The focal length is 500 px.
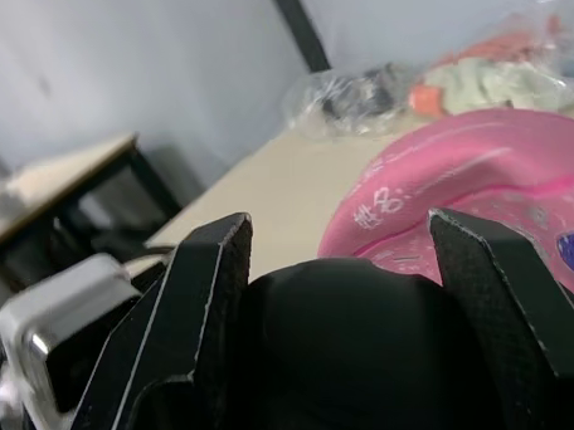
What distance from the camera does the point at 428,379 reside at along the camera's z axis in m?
0.068

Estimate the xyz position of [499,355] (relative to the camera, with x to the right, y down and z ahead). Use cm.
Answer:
(2.9, 1.9, 6.8)

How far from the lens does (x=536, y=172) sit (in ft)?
0.683

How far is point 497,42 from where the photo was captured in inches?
24.42

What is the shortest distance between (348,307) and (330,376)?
0.52 inches

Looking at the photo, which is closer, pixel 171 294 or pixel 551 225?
pixel 171 294

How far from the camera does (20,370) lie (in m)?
0.187

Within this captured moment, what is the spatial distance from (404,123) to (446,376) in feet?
2.157

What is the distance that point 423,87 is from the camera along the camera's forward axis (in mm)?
645

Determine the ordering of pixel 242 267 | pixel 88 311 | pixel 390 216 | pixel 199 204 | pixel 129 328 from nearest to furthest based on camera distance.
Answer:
pixel 129 328 → pixel 242 267 → pixel 88 311 → pixel 390 216 → pixel 199 204

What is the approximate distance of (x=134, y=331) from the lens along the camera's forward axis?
6.4 centimetres

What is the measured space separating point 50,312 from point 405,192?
0.165 metres

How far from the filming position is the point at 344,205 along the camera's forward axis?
27.5 cm

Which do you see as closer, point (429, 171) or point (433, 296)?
point (433, 296)

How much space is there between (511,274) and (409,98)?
67.5cm

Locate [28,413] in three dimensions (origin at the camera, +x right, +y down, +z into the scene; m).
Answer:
(-0.103, 0.079, 0.199)

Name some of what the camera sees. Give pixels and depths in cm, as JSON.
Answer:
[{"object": "rounded black handle", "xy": [361, 376], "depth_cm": 6.8}]

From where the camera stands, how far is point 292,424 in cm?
6.4
